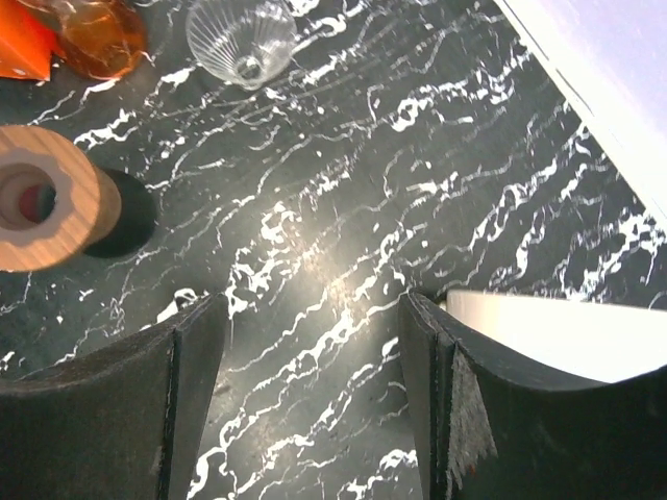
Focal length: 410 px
Operator: In this picture, how far from the camera is the point at (330,141)?
A: 45.4 cm
B: 91.7 cm
C: 374.8 cm
D: 185.4 cm
Robot: A
Operator: Report the depth value at the point at (441,42).
A: 31.0 cm
B: 47.6 cm
Robot: B
Operator: Does the point at (360,365) sit beyond the 20 cm mark from the camera?
A: No
B: Yes
Robot: B
Operator: In this picture, how far from the camera is the point at (174,33)?
A: 82.8 cm
B: 43.2 cm
Robot: B
Operator: What's the range from the camera to the point at (224,452)?
A: 87.8 cm
B: 42.8 cm
Robot: B
Operator: The point at (360,365) and the point at (174,33): distance?
A: 73.4 cm
B: 40.9 cm
Robot: B
